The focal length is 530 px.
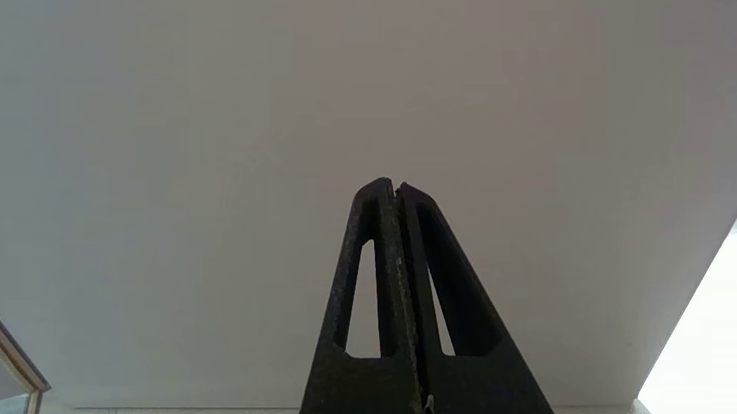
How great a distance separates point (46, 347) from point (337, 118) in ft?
1.881

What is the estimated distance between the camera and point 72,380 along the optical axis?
0.801 metres

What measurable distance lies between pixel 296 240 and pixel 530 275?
11.75 inches

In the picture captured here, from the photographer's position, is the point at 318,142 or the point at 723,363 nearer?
the point at 318,142

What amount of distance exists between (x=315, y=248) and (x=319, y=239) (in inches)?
0.66

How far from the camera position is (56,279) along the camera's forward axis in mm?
654

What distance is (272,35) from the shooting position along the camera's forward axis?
0.468 meters

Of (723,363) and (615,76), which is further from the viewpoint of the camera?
(723,363)

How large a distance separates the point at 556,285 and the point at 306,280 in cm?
32.2

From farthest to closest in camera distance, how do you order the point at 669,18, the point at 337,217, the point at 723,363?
the point at 723,363
the point at 337,217
the point at 669,18

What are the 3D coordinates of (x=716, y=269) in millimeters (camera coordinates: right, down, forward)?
(702, 128, 1081)

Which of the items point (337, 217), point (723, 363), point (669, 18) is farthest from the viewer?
point (723, 363)

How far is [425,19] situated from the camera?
46.4cm

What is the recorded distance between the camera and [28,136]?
0.524m

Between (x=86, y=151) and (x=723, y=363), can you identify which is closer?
(x=86, y=151)

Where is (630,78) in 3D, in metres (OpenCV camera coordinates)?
(0.247, -0.120, 0.508)

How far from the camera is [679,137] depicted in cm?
55.1

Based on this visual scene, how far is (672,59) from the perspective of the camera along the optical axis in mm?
496

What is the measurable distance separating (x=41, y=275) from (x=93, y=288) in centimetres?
6.4

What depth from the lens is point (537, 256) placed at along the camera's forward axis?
2.147ft

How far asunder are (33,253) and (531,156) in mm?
595

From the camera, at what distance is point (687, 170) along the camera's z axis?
0.578 metres

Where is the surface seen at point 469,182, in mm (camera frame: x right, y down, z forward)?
(109, -25, 579)
